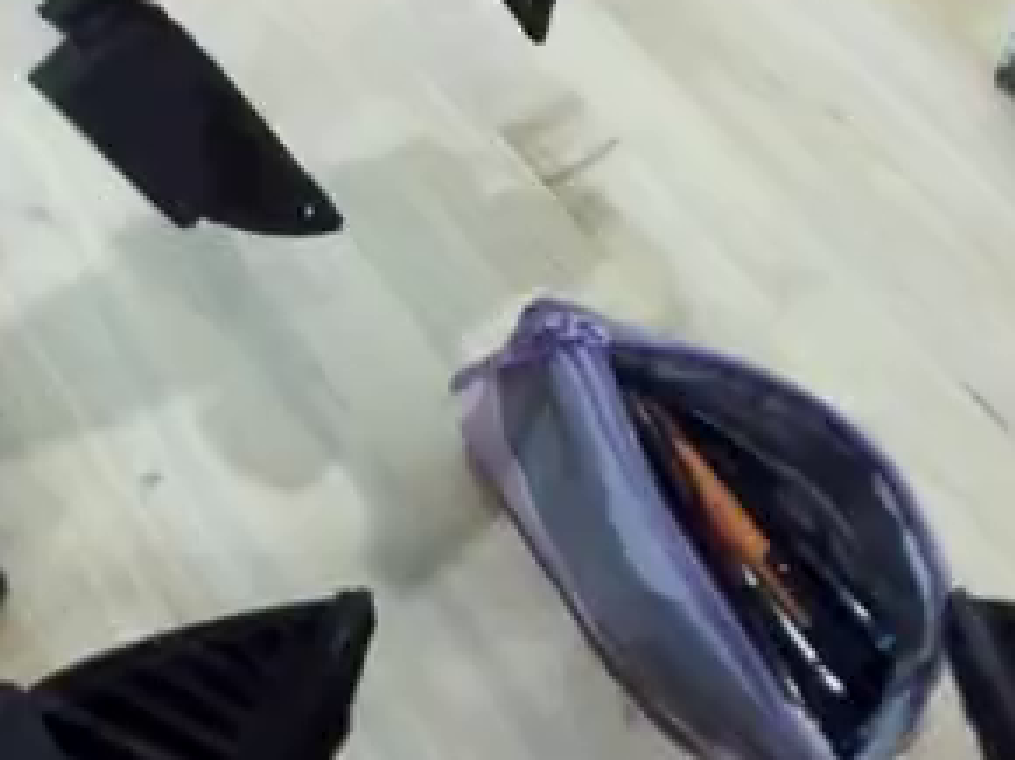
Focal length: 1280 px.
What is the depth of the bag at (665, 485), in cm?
47.0
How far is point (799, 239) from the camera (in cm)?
60.2
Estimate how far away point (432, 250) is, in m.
0.586
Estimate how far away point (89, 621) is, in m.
0.499
